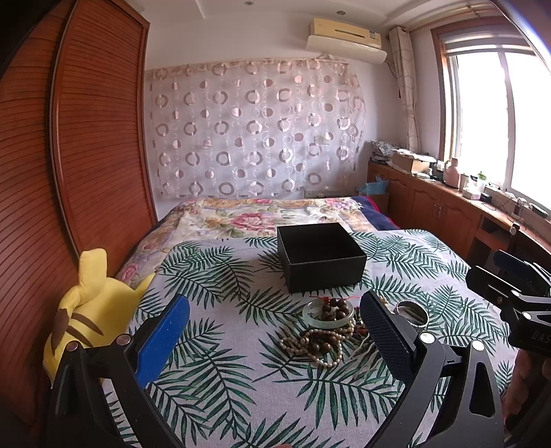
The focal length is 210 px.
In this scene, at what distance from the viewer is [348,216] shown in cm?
131.0

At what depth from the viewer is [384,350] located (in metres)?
0.075

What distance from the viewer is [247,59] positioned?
5.120 ft

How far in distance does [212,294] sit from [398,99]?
2.675m

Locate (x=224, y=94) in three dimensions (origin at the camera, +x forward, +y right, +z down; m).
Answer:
(1.712, -0.503, -1.371)

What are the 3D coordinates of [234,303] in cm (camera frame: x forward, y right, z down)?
(30.6, -6.2, 10.4)

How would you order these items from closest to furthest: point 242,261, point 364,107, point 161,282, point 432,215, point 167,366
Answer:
point 167,366 < point 161,282 < point 242,261 < point 432,215 < point 364,107

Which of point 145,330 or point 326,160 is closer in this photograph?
point 145,330

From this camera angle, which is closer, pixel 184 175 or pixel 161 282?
pixel 161 282

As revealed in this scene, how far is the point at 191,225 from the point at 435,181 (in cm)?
187.3

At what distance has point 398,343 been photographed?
0.066 metres

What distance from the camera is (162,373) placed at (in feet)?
0.612

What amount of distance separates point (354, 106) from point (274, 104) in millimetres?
862

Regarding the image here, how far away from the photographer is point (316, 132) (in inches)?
77.76

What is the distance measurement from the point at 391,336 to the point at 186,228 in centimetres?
114.9

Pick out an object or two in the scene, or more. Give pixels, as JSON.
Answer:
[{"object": "yellow plush toy", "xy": [90, 310]}, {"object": "jade bangle", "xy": [327, 312]}, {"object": "wooden wardrobe", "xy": [86, 138]}]

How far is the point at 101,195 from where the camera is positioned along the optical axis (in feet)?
2.295

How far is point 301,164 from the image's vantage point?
2128 mm
